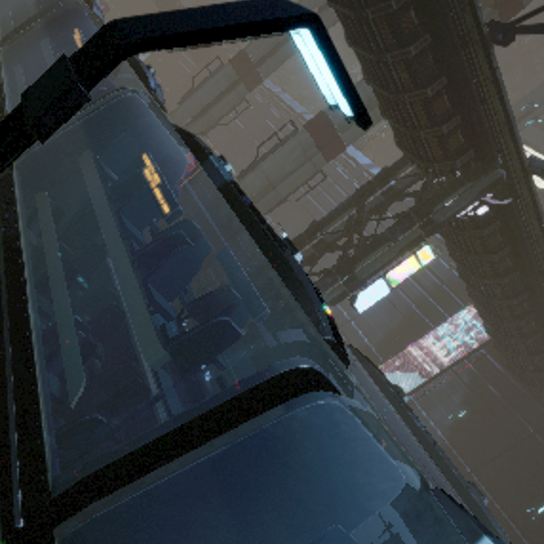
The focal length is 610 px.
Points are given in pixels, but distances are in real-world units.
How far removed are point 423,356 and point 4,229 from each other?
27.6m

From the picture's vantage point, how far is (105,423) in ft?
21.5

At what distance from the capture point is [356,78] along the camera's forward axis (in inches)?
3233

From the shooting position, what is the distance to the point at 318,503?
572cm

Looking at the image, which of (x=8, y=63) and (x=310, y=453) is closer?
(x=310, y=453)

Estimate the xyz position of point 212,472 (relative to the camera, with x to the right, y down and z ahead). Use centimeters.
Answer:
(-52, 170, 493)

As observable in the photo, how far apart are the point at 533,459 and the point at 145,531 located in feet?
86.4

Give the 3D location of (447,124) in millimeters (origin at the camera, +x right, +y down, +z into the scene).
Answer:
(4729, -3947, 18937)

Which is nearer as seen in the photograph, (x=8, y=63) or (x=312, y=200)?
(x=8, y=63)

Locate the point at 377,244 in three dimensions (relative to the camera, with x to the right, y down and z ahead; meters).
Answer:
(3.26, -0.73, 21.04)

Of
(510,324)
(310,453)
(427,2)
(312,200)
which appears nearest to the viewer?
(310,453)

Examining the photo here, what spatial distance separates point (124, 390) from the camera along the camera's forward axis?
8.37 metres

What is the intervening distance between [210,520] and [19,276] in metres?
4.79

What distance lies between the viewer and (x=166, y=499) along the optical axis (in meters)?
4.90

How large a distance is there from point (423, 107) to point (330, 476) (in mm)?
15143

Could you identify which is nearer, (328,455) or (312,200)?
(328,455)

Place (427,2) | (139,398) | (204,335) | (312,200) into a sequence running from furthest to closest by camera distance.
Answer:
1. (312,200)
2. (427,2)
3. (139,398)
4. (204,335)

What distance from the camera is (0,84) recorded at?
15.6 metres

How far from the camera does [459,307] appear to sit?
1360 inches

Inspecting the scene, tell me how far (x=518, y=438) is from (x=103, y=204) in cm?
2519

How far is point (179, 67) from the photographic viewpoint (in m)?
76.2

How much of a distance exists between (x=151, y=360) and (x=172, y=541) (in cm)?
181

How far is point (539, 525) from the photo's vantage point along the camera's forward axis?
25815 mm
